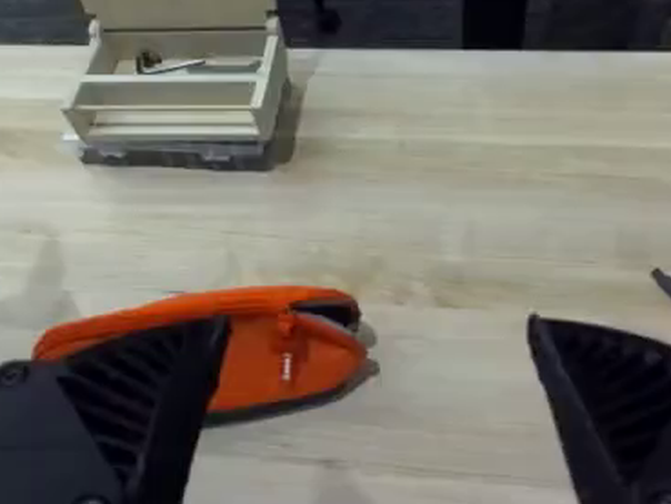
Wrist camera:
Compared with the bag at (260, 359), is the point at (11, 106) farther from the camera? Yes.
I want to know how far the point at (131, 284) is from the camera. 0.590m.
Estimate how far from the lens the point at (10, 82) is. 0.771m.
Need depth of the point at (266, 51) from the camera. 0.620m.
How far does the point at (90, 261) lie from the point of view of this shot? 0.611m.
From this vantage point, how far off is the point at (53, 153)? 0.696m.
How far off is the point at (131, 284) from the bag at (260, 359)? 0.178m.
